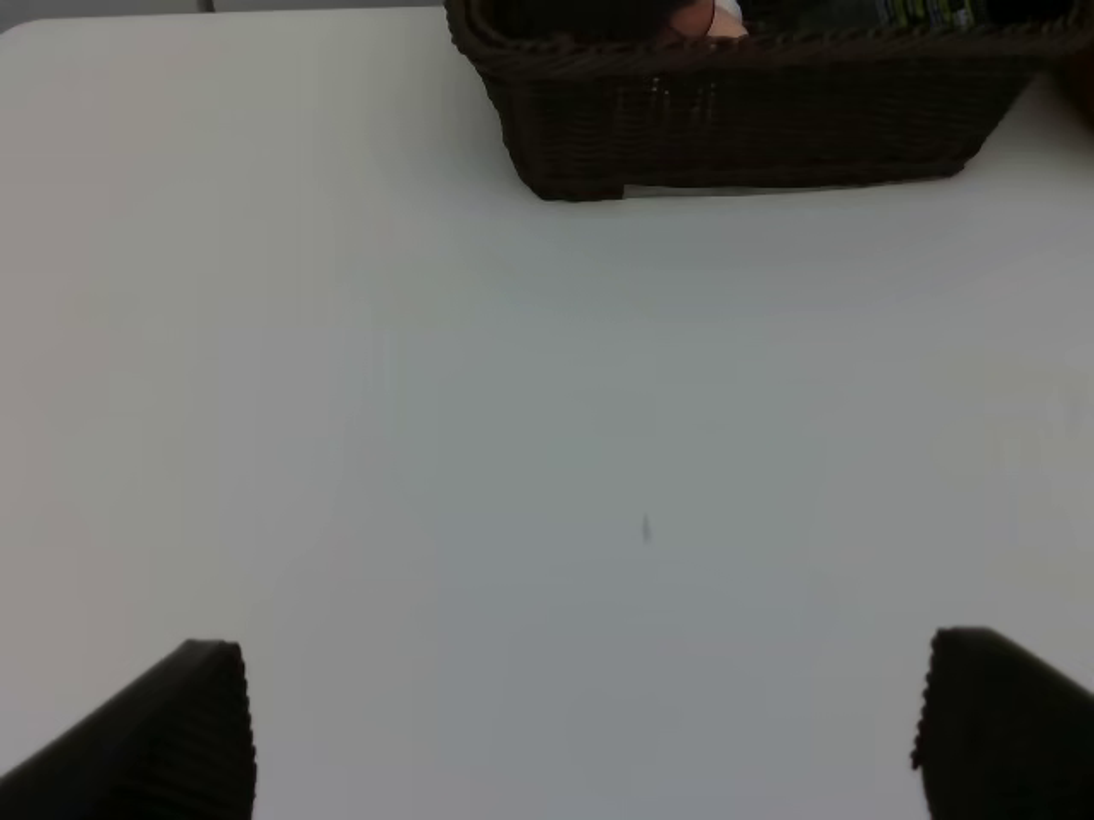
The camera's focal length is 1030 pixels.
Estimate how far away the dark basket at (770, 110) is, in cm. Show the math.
Real size: about 23.1 cm
Edge pixels: (491, 99), (1012, 99)
Size in pixels = 1012 - 491 = 521 px
Distance from the camera = focal length * real size / size in pixels = 1030 * 23.1 / 521 = 45.7 cm
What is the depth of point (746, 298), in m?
0.477
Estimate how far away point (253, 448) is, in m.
0.424
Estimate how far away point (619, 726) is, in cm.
35.5
